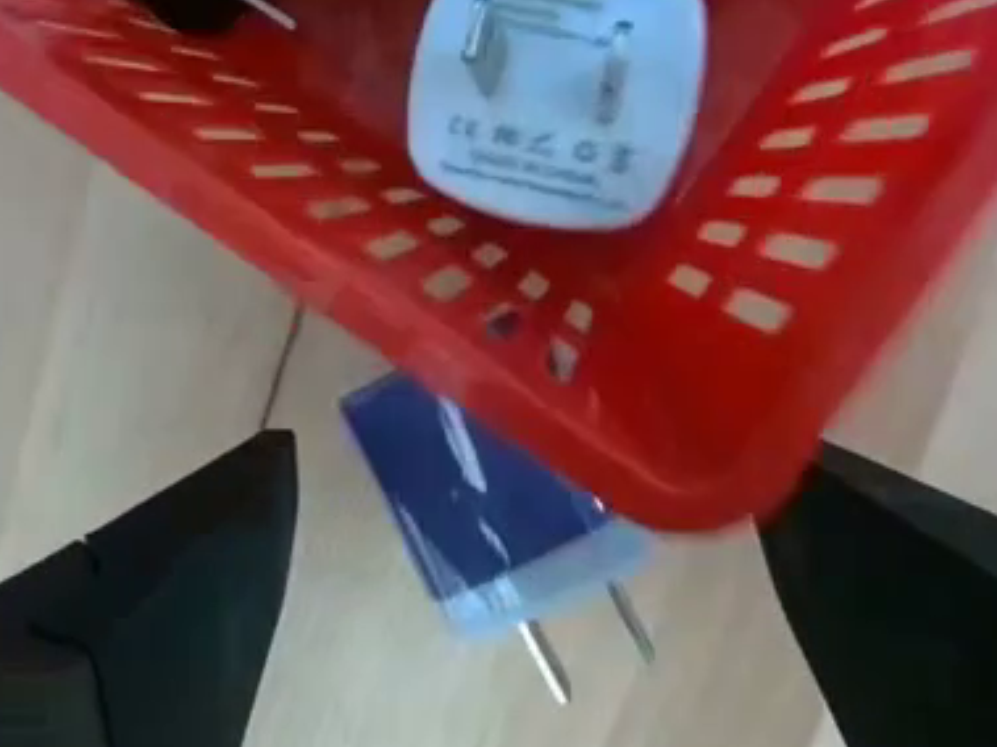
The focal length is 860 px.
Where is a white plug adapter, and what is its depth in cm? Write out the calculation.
Location: (561, 40)
Endpoints: (416, 53), (695, 109)
Span in the image = sqrt((695 - 416)**2 + (109 - 53)**2) = 285 px
Physical span ~ 3.3 cm
Distance from the camera = focal length * physical span / span in the image = 860 * 3.3 / 285 = 10.0 cm
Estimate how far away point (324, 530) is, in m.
0.15
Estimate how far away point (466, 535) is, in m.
0.13
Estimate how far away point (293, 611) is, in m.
0.15
